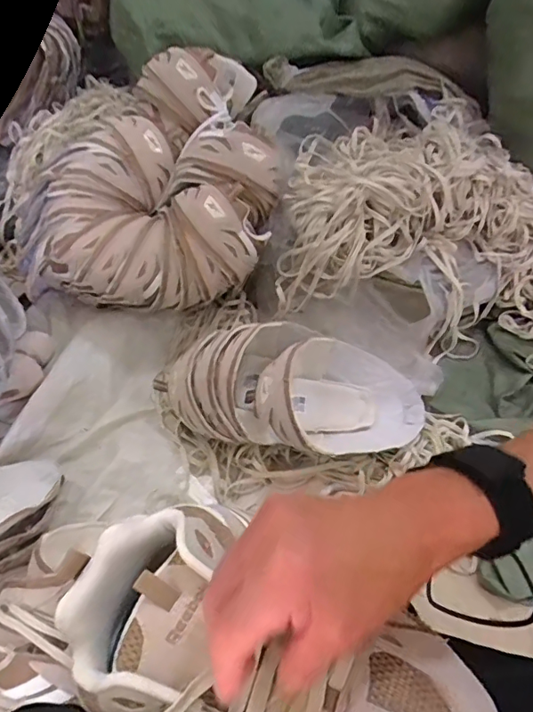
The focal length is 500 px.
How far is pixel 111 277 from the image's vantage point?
72.9 centimetres

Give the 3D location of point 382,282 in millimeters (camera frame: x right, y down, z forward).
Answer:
(186, -119, 797)

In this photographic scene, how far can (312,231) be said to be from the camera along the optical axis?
724 millimetres

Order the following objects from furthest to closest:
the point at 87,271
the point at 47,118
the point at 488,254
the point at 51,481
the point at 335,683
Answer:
the point at 47,118 → the point at 488,254 → the point at 87,271 → the point at 51,481 → the point at 335,683

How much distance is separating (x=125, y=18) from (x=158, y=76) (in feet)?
1.056

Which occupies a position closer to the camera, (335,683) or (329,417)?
(335,683)

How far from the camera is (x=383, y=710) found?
24.2cm

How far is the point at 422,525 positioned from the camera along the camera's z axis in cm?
22.3

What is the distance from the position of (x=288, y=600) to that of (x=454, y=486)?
0.331ft

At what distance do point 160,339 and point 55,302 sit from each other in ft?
0.644

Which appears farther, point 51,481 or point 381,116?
point 381,116

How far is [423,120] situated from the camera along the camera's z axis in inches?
37.76

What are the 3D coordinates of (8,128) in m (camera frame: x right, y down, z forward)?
(-0.492, -0.432, 0.964)

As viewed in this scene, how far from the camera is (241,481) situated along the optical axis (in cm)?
71.0

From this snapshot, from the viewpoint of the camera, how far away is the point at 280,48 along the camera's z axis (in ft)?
3.127

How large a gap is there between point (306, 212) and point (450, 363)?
0.361 metres

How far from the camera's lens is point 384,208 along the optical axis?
72.4 cm

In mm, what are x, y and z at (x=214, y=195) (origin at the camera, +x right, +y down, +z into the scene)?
(-74, -229, 715)

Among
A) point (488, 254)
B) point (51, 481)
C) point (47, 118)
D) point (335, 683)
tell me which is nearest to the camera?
point (335, 683)

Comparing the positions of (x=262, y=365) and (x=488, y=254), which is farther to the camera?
(x=488, y=254)

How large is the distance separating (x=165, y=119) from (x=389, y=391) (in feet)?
1.799

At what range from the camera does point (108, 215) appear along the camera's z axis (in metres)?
0.763

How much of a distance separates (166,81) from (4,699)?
0.813m
